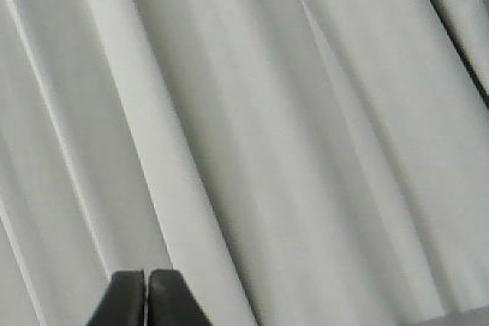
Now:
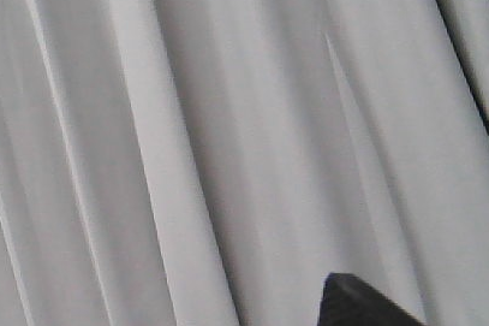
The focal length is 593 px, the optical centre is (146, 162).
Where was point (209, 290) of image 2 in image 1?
[213, 267]
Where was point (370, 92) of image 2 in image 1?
[351, 50]
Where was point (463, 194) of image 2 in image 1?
[454, 143]
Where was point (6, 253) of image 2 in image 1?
[11, 251]
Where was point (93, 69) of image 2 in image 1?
[77, 59]
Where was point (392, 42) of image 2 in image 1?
out of view
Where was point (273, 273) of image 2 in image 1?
[275, 243]
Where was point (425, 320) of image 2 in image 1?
[431, 274]
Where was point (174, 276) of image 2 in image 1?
[178, 256]
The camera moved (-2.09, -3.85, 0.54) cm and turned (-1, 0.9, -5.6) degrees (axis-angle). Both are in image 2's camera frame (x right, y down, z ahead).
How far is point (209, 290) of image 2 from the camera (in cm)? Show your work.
Match in image 1: (213, 267)
Lens distortion: small
With the camera's turn undone = (213, 267) rotated by (1, -0.9, 5.6) degrees = (193, 262)
Parallax in y = 262 - 290 = -28 px
Pixels from centre = 262 - 162 = 100 px
Depth = (focal length * move down - pixels from centre * move ahead) / parallax = (593 * (-3.85) - 100 * 0.54) / (-28) = (-2283.05 - 54) / (-28) = -2337.05 / (-28) = 83.5 cm
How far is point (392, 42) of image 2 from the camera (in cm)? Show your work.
Match in image 1: out of view, so can't triangulate
Depth ~ 68.6 cm
